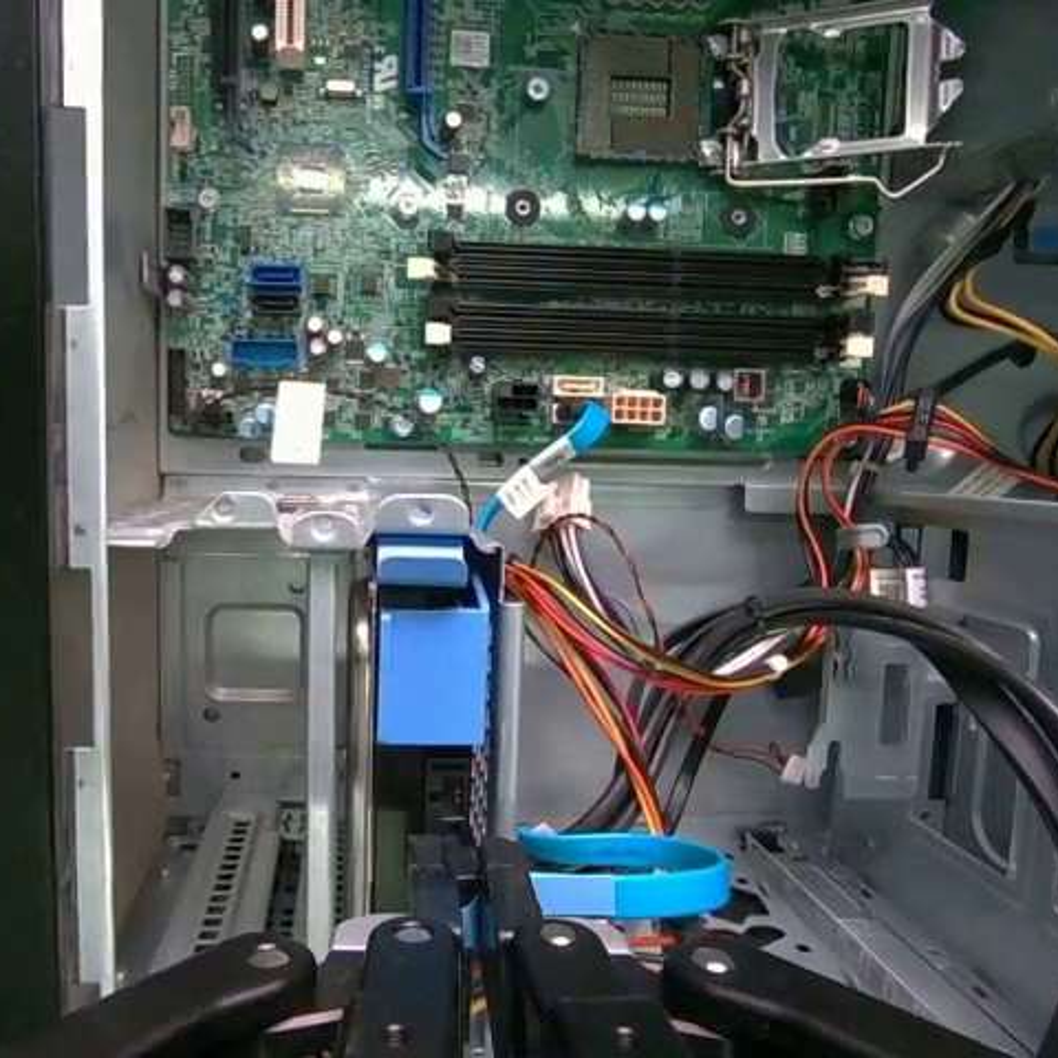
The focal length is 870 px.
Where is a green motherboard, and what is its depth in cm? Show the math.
Location: (459, 214)
Edge pixels: (163, 213), (877, 232)
Size in pixels = sqrt((877 - 163)^2 + (232 - 213)^2) = 714 px
Physical size: about 24.5 cm
Distance from the camera = focal length * physical size / size in pixels = 870 * 24.5 / 714 = 29.9 cm
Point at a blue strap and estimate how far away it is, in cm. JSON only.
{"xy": [686, 880], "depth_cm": 16.4}
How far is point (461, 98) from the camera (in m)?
0.292
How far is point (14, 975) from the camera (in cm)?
15.2
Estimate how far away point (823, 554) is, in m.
0.307
